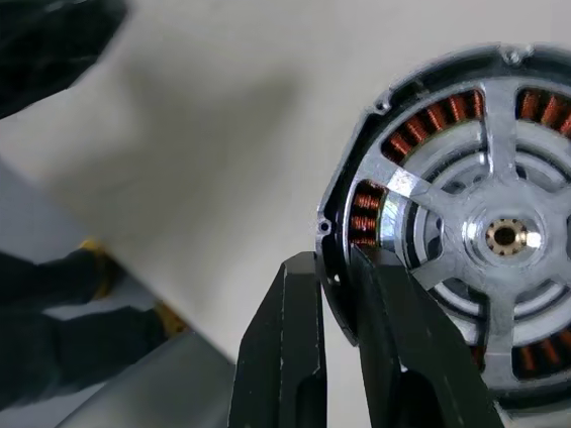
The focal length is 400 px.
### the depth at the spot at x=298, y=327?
About 6.8 centimetres.

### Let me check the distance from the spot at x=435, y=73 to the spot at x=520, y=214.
About 3.7 centimetres.

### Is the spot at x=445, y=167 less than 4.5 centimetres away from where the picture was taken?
No.

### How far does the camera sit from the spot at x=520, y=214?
About 8.8 centimetres.

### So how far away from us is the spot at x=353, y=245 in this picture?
About 9.5 centimetres.

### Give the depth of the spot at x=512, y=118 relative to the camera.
About 8.7 centimetres.

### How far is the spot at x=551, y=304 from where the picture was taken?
About 8.7 centimetres.

